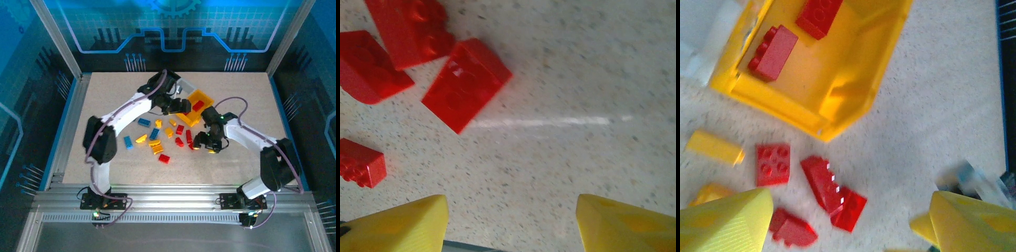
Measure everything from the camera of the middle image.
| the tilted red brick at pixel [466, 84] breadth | 3.0 cm. |
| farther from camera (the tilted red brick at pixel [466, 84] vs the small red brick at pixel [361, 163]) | The small red brick. |
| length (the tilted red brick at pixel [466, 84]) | 5.1 cm. |
